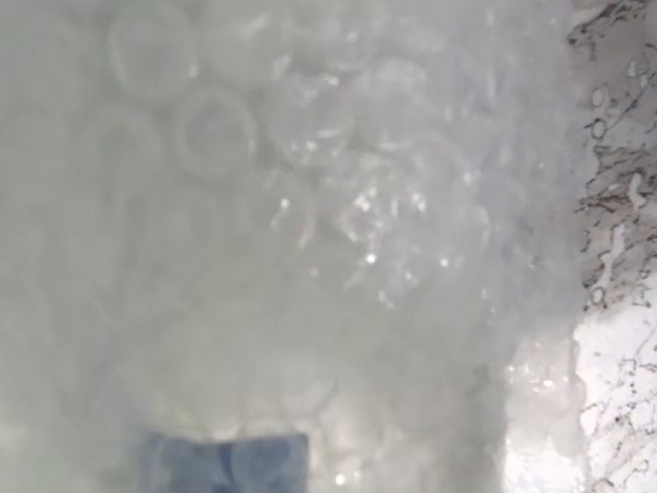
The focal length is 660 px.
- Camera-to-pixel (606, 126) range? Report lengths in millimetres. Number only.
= 171
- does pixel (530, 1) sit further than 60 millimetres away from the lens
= Yes.
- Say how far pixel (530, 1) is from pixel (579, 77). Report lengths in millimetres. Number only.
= 26
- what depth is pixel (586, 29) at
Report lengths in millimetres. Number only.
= 158
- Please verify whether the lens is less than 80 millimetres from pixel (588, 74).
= No.
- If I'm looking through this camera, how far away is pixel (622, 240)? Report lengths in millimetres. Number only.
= 187
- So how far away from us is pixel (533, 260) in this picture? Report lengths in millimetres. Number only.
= 170
